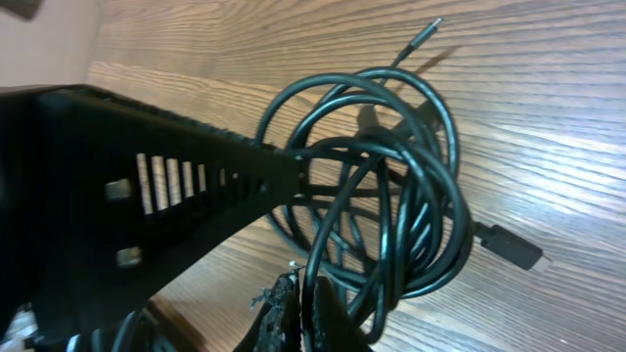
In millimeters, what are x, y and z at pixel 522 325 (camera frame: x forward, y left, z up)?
(234, -159, -113)

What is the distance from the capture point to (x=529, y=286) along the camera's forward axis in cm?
23.5

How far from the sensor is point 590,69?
230 mm

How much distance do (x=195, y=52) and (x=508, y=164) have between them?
0.484 metres

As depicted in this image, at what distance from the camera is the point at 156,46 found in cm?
60.3

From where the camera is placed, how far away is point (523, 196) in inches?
9.60

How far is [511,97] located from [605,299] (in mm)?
158

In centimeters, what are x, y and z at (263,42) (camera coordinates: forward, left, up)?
(43.3, 6.4, 18.0)

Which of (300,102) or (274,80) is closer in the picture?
(300,102)

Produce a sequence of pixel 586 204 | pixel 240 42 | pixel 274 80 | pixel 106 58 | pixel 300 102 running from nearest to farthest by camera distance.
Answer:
pixel 586 204 < pixel 300 102 < pixel 274 80 < pixel 240 42 < pixel 106 58

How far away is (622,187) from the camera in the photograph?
213 millimetres

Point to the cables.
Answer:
[391,197]

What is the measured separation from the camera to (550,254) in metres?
0.230

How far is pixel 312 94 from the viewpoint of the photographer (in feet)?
1.221

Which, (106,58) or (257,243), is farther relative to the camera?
(106,58)

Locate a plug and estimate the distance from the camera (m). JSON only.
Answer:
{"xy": [509, 245], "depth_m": 0.238}

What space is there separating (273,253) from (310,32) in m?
0.271

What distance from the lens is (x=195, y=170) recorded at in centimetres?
9.9

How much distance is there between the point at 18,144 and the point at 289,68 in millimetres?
361
